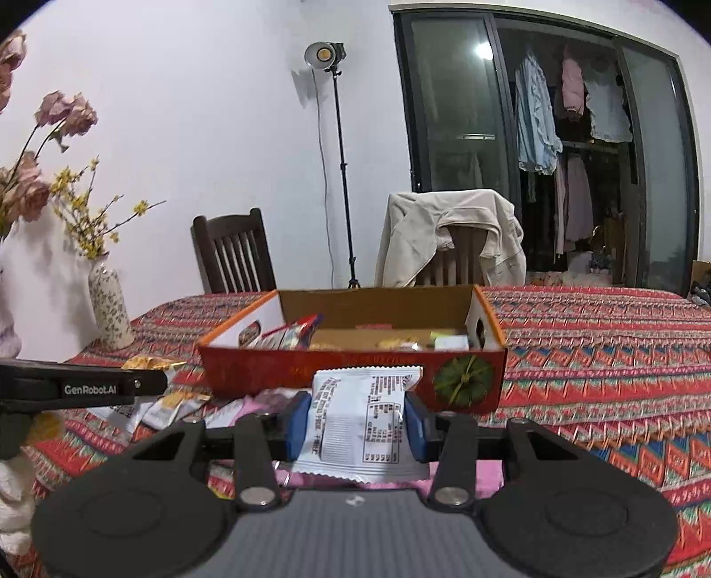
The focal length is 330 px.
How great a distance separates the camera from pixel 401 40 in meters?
1.568

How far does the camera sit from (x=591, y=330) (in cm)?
44.5

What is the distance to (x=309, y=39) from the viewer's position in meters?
1.564

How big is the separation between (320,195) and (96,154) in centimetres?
140.5

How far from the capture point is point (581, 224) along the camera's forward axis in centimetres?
277.0

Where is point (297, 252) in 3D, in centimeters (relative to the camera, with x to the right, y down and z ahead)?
(-30.2, -34.6, 164.2)

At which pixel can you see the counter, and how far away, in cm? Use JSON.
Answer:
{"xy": [600, 356], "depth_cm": 36.7}

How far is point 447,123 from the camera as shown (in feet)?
5.963

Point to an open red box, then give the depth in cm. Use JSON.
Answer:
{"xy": [333, 358], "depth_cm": 31.3}

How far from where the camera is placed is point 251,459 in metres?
0.069

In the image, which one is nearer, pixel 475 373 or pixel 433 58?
pixel 475 373

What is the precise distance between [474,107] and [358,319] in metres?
1.992

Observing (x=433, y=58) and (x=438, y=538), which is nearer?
(x=438, y=538)

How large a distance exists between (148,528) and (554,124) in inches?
118.07

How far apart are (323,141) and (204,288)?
123.4cm

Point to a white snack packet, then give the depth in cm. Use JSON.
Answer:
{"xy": [358, 423], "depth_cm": 12.3}

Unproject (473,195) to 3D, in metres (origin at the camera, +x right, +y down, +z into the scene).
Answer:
(0.448, -0.480, 1.152)

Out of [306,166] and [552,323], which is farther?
[306,166]

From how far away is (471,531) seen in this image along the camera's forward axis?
0.045 metres

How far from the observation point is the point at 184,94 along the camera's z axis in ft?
2.600
